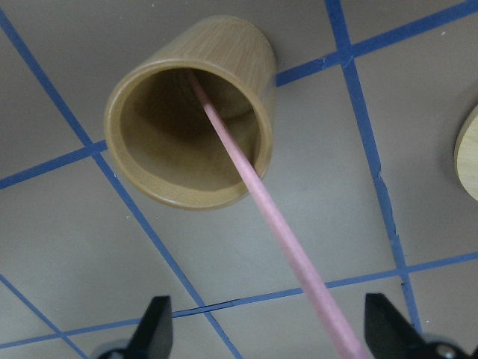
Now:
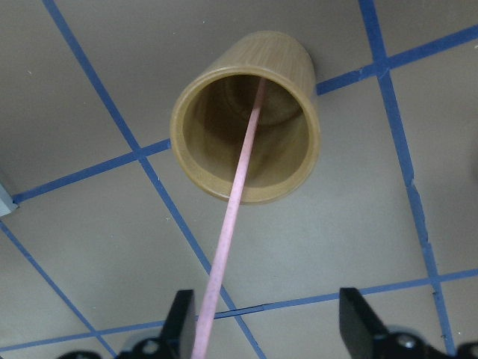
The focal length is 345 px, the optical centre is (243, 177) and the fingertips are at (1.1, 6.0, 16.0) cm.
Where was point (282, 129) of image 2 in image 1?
[241, 123]
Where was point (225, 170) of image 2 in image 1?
[176, 171]
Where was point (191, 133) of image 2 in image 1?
[132, 133]
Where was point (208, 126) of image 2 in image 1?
[157, 123]
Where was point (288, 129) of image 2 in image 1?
[247, 124]
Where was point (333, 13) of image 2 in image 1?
out of view
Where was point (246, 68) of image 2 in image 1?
[184, 61]
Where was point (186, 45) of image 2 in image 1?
[135, 32]
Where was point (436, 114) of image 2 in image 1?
[403, 103]
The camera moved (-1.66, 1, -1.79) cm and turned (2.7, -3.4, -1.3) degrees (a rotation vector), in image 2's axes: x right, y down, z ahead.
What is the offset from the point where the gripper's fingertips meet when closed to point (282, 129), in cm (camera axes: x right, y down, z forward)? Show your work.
Same point in image 1: (241, 123)
Lens distortion: small
Without the rotation = (241, 123) rotated by (-2.7, 3.4, 1.3) degrees = (262, 140)
Disparity in x = 262 - 282 = -20 px
Pixels from centre = 262 - 243 = 19 px
Depth = (focal length * move right - pixels from centre * move ahead) / disparity = (345 * (-1.66) - 19 * (-1.79)) / (-20) = (-572.7 - (-34.01)) / (-20) = -538.69 / (-20) = 26.9 cm
Right of the camera = (x - centre x) * depth / focal length = (282 - 243) * 26.9 / 345 = 3.0 cm
Down from the camera = (y - centre y) * depth / focal length = (129 - 177) * 26.9 / 345 = -3.7 cm
From the fingertips = (right, down, depth) - fingertips = (3.0, -3.7, 26.9) - (1.1, 6.0, 16.0) = (1.9, -9.7, 10.9) cm
Between the fingers? no
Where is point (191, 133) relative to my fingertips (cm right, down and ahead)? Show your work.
Same point in image 1: (132, 133)
Lens distortion: small
Without the rotation = (132, 133) rotated by (-2.7, 3.4, 1.3) degrees = (156, 148)
Disparity in x = 156 - 191 = -35 px
Pixels from centre = 156 - 243 = -87 px
Depth = (focal length * move right - pixels from centre * move ahead) / disparity = (345 * (-1.66) - (-87) * (-1.79)) / (-35) = (-572.7 - 155.73) / (-35) = -728.43 / (-35) = 20.8 cm
Right of the camera = (x - centre x) * depth / focal length = (191 - 243) * 20.8 / 345 = -3.1 cm
Down from the camera = (y - centre y) * depth / focal length = (133 - 177) * 20.8 / 345 = -2.7 cm
From the fingertips = (right, down, depth) - fingertips = (-3.1, -2.7, 20.8) - (1.1, 6.0, 16.0) = (-4.2, -8.7, 4.8) cm
Between the fingers? no
